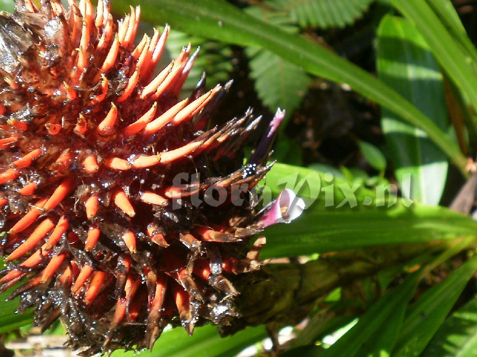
| estimated depth of point (58, 250) | 254 mm |
| estimated depth of the green leaf at (366, 228) | 375 mm |
| estimated depth of the fern frond at (322, 4) | 504 mm |
